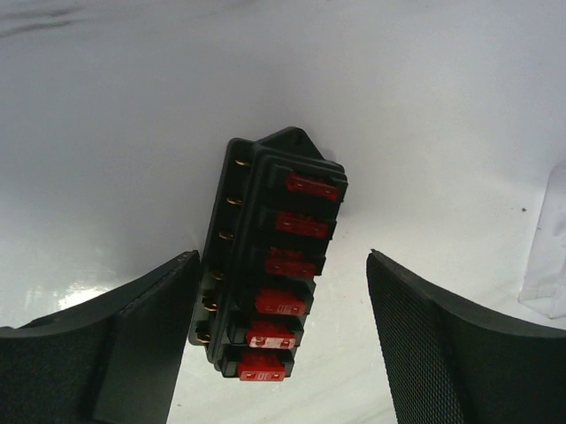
**Question:** If I'm looking through this camera, how far away is the surface at column 480, row 214? Answer in centimeters. No need to be exact.
**Answer:** I'd estimate 19 cm.

**Question:** Find the distance between the surface at column 227, row 76 and the camera. Answer in centimeters. No need to be exact.
**Answer:** 13 cm, roughly.

**Question:** Report the depth value at the surface at column 80, row 239. Answer in centimeters. No need to be exact.
**Answer:** Around 13 cm.

**Question:** What depth would a depth sensor at the camera report for the surface at column 343, row 39? Answer in centimeters. No need to be exact.
**Answer:** That's 14 cm.

**Question:** Let me know how far beyond the surface at column 92, row 91 the surface at column 547, row 205 sits along the viewing direction. Answer in centimeters. No need to be exact.
**Answer:** Just about 9 cm.

**Question:** If I drew a straight line from the surface at column 80, row 239 to the surface at column 255, row 155, how long would it be? Answer in centimeters. No need to be exact.
**Answer:** Looks like 8 cm.

